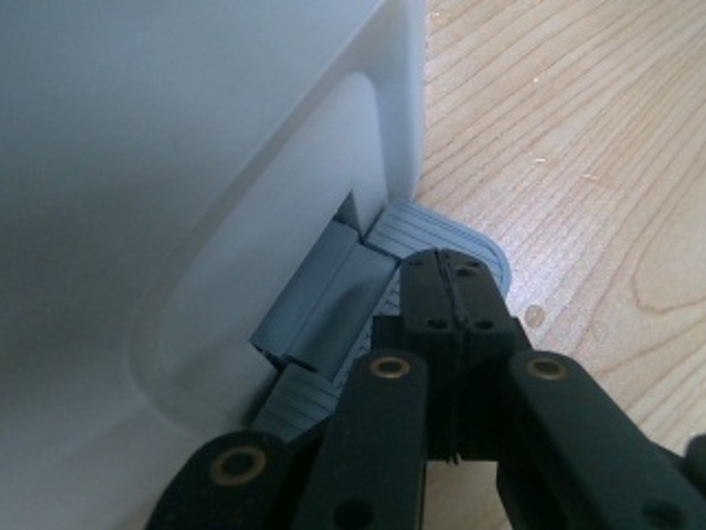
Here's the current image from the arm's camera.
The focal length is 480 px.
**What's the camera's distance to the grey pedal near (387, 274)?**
0.113 m.

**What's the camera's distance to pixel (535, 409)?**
0.059 m.

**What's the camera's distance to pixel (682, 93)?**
0.150 m.

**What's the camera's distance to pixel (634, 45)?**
0.164 m.

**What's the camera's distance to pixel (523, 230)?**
0.133 m.

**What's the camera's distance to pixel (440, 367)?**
0.076 m.

